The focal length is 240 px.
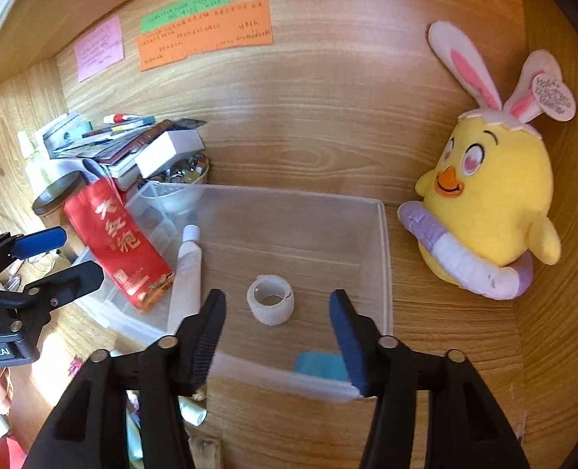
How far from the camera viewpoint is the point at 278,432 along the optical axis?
132 mm

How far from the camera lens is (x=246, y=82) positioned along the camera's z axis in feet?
0.835

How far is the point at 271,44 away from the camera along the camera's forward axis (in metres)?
0.214

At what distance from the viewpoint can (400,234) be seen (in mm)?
277

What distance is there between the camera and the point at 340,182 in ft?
1.054

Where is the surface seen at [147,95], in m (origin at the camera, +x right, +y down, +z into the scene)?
(-0.215, -0.216, 0.281)

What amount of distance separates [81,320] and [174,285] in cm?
13.9

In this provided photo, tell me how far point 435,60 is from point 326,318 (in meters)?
0.296

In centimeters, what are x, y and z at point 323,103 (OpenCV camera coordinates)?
(4.2, -15.5, 25.5)

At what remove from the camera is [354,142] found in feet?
0.915

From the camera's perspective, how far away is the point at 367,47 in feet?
0.639

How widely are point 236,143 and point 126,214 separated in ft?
0.590

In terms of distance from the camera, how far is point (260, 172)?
337 millimetres

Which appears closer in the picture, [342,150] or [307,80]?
[307,80]

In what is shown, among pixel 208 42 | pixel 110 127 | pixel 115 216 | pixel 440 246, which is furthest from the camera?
pixel 110 127

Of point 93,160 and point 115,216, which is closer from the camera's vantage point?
point 115,216

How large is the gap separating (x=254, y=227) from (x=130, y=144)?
0.217 metres

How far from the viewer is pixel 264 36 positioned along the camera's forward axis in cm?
20.9

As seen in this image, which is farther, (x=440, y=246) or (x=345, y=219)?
(x=345, y=219)

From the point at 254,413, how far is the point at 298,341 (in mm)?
71

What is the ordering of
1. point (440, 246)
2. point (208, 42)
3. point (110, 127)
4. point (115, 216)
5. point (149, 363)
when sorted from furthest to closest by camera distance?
point (110, 127) > point (208, 42) > point (115, 216) > point (440, 246) > point (149, 363)

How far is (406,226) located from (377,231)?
0.038 metres

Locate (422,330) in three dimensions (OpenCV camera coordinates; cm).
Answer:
(12.3, 8.7, 18.5)
